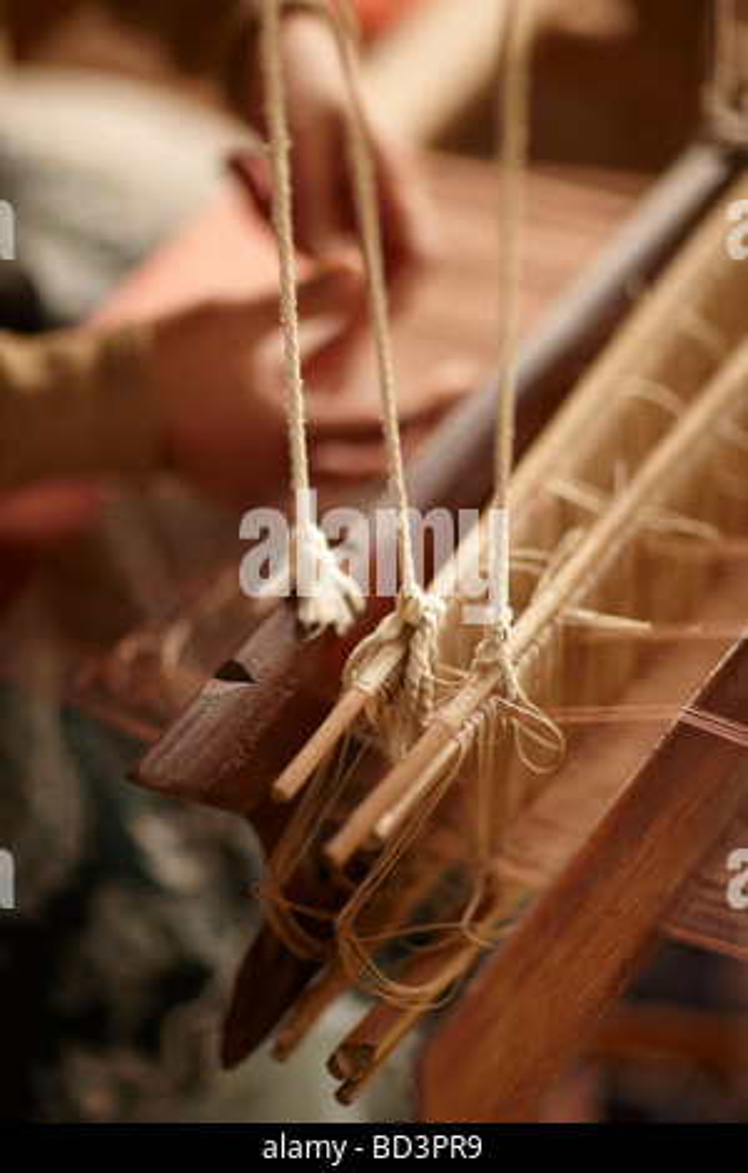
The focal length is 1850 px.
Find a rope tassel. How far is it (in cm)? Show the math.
Pixel: (417, 667)
Endpoints: (397, 759), (415, 587)
Size in pixels = sqrt((415 - 397)^2 + (759 - 587)^2) = 173 px
True size ≈ 7.8 cm
Distance = focal length * true size / size in pixels = 1850 * 7.8 / 173 = 83.4 cm
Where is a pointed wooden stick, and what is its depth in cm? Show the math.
Pixel: (337, 725)
Endpoints: (275, 799), (405, 642)
Size in pixels = sqrt((405 - 275)^2 + (799 - 642)^2) = 204 px
True size ≈ 8.7 cm
Distance = focal length * true size / size in pixels = 1850 * 8.7 / 204 = 78.9 cm
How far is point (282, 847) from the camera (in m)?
0.91
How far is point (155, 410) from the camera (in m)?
1.13
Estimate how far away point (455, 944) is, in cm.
93.1
